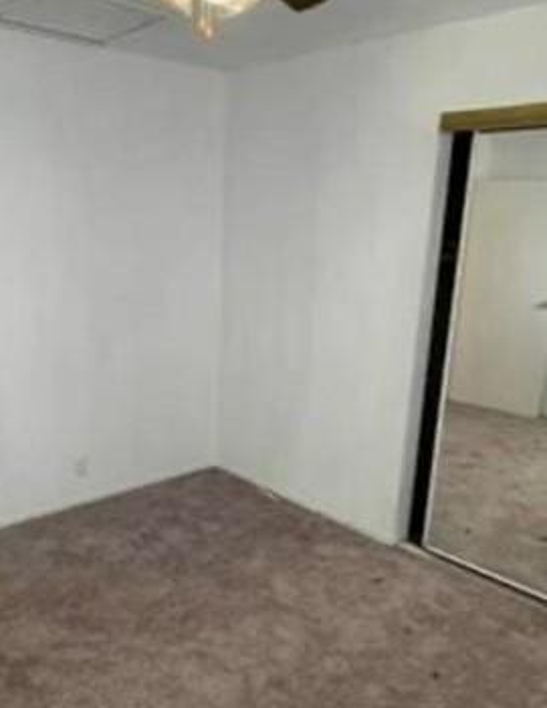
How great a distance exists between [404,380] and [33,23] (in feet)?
7.30

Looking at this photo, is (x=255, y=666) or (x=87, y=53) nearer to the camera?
(x=255, y=666)

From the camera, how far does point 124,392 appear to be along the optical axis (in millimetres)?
3545

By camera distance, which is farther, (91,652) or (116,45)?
(116,45)

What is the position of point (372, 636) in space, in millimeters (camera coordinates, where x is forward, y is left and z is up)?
(2525, -358, -1073)

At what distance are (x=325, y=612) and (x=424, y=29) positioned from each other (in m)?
2.41

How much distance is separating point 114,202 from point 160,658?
2.14m

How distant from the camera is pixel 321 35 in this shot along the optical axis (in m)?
2.95

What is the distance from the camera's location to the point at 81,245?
3.21 metres

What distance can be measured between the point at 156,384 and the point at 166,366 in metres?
0.12

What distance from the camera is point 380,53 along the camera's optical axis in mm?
2970

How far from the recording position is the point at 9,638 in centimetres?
235

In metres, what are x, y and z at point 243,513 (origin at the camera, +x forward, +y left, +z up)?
(3.49, 0.18, -0.85)

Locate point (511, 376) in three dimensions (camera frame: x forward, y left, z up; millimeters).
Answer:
(3369, -1140, -114)

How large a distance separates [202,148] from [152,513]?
2.00 meters

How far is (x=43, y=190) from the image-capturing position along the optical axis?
9.90 ft

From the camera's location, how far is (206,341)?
391 centimetres

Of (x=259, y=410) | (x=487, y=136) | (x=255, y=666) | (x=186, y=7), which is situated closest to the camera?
(x=186, y=7)

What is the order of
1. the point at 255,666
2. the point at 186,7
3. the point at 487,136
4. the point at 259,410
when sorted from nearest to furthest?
the point at 186,7 → the point at 255,666 → the point at 487,136 → the point at 259,410

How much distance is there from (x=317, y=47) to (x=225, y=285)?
53.4 inches

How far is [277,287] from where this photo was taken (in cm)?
356

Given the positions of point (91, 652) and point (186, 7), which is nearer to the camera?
point (186, 7)

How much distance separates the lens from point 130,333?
11.5 feet
